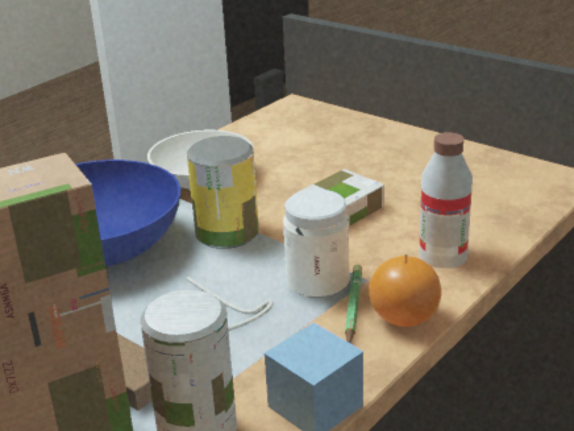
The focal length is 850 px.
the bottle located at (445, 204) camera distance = 875 millimetres
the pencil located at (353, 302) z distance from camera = 849 millimetres
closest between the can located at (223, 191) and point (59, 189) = point (59, 189)
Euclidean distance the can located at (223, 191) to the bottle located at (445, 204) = 238 millimetres
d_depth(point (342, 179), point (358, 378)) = 322 millimetres
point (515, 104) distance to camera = 1121 millimetres
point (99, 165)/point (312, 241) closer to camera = point (312, 241)
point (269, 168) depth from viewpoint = 1144 millimetres
